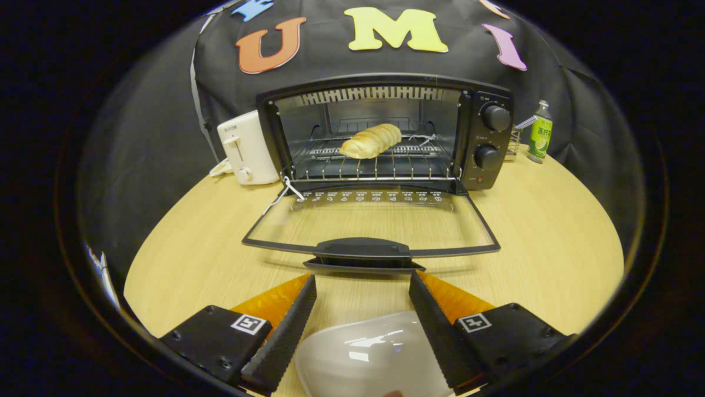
### Is the door @ (370, 223) in excess of 100 millimeters from the lens? Write 1 for yes and 0 for no.
1

### Tell me the distance from the viewpoint to point (399, 332).
~123 millimeters.

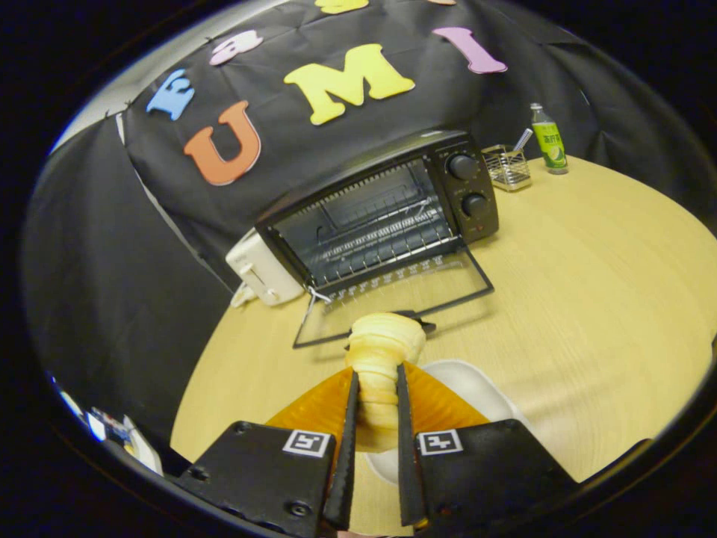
### Is the white plate @ (475, 389) in excess of 90 millimeters from the lens? Write 1 for yes and 0 for no.
1

### Tell me the distance from the viewpoint to the green-labelled bottle @ (550, 140).
~329 millimeters.

